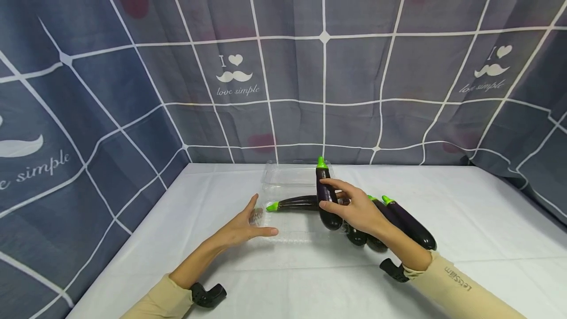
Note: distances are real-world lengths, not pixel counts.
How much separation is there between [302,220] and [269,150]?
0.931 feet

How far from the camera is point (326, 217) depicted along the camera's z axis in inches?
15.46

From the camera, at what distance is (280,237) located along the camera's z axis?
46.3cm

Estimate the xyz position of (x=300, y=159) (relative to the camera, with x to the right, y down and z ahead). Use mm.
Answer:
(49, 0, 699)

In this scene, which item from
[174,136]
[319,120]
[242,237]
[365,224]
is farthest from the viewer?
[174,136]

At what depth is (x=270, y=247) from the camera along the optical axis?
1.478ft

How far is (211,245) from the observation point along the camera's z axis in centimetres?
36.4

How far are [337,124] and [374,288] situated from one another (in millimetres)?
425

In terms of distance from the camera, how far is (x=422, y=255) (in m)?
0.29

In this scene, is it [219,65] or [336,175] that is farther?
[336,175]

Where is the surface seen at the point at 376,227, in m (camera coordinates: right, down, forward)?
(0.146, 0.122, 0.331)

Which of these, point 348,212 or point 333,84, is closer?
point 348,212

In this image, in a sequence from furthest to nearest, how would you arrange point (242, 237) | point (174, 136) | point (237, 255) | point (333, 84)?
point (174, 136) → point (333, 84) → point (237, 255) → point (242, 237)

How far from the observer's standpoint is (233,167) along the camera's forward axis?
0.71 metres

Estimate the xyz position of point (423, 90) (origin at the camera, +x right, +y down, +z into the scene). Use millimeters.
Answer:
(343, -192, 511)

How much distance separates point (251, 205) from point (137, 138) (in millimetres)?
353

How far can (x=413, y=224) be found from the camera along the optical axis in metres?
0.45

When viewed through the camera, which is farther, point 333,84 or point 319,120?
point 319,120

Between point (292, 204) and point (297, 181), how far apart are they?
0.11 m

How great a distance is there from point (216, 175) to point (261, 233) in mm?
322

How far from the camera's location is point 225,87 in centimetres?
54.4

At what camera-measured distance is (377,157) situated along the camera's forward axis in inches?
25.81

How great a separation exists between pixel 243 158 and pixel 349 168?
359 mm
